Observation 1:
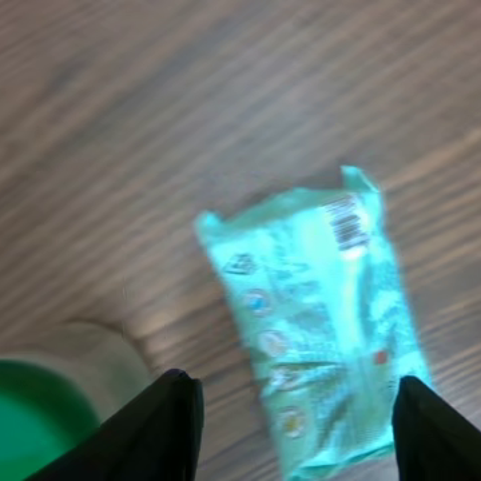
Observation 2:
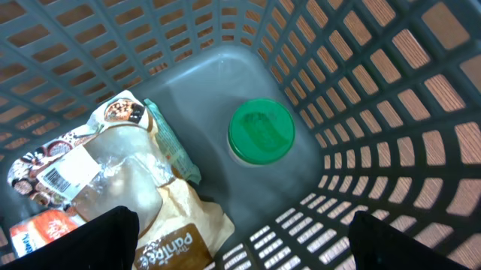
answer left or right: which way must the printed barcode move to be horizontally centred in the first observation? left
